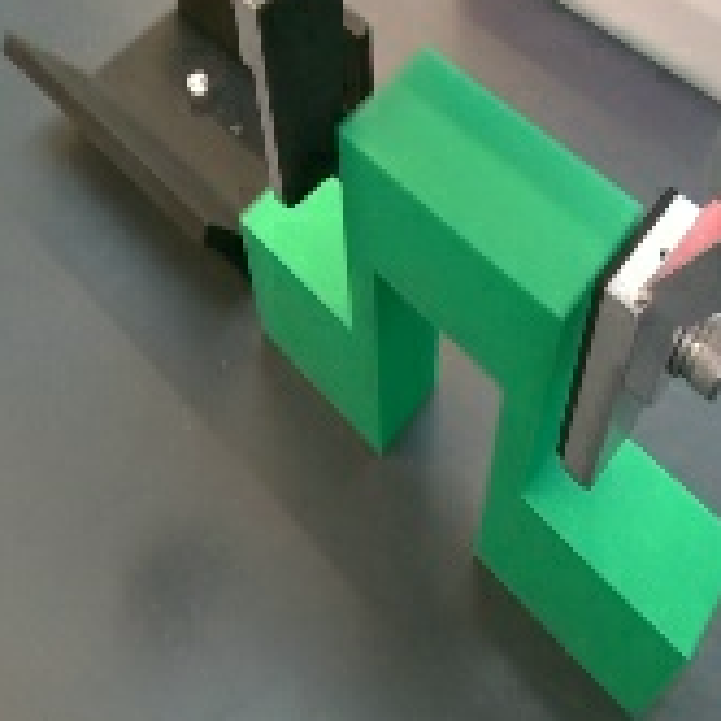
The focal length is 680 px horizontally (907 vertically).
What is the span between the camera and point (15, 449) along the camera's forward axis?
9.51 inches

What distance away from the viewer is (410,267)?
0.16 metres

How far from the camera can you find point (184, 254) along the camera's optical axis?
27.7 centimetres

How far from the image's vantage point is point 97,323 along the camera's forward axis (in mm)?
264

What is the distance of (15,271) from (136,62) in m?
0.09

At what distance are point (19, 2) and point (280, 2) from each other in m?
0.27

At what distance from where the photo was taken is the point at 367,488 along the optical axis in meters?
0.23

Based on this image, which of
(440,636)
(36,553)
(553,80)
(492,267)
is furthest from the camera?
(553,80)

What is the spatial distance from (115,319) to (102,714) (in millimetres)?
112

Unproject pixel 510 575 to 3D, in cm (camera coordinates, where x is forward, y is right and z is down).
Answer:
(20.3, 4.6, 5.0)

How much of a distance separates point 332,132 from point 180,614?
12.1cm

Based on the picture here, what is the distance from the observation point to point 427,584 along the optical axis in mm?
211

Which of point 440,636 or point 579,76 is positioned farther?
point 579,76

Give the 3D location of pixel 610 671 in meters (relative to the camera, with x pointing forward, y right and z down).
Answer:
(0.184, 0.071, 0.066)

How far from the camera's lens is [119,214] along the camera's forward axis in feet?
0.95

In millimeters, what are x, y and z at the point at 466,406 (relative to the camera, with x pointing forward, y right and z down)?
(239, 38, 12)

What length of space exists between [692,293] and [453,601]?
0.418ft

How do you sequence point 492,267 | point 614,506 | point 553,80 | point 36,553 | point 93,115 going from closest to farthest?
point 492,267 → point 614,506 → point 36,553 → point 93,115 → point 553,80

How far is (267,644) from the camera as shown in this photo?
206mm

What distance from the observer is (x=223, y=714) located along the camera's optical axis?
19.7 cm

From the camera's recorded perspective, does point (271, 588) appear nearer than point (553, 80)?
Yes

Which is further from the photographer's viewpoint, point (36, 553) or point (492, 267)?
point (36, 553)

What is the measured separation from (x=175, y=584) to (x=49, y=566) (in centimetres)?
4.2
